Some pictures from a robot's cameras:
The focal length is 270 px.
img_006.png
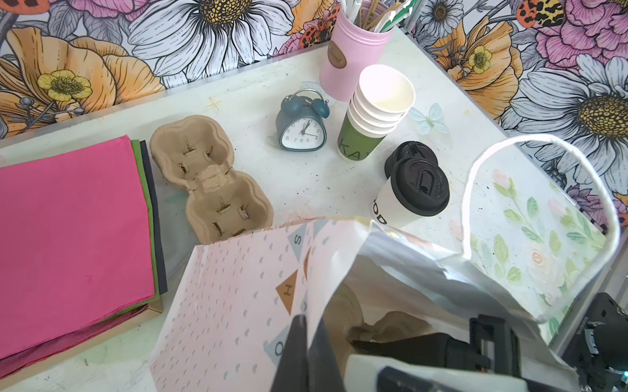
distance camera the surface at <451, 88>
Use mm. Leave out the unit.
688

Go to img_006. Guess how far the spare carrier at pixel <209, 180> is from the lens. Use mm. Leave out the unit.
374

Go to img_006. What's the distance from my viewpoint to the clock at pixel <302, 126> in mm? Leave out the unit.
441

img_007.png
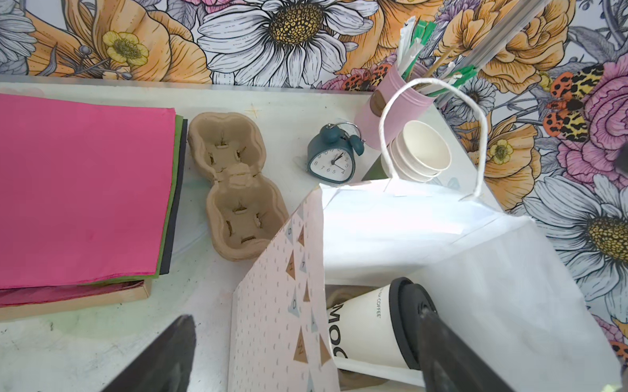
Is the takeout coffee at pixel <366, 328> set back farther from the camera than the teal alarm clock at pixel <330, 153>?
No

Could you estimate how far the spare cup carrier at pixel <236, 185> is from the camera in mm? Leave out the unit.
368

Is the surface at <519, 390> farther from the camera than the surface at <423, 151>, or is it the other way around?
surface at <423, 151>

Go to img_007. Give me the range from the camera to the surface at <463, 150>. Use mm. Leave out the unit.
753

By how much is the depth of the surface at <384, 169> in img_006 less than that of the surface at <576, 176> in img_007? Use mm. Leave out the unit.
104

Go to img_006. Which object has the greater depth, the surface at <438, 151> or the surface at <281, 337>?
surface at <438, 151>

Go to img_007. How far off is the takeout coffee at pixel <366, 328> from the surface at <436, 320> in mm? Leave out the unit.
220

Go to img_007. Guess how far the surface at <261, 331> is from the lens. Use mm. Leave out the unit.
211

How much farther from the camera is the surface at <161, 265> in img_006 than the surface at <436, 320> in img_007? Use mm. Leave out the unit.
222

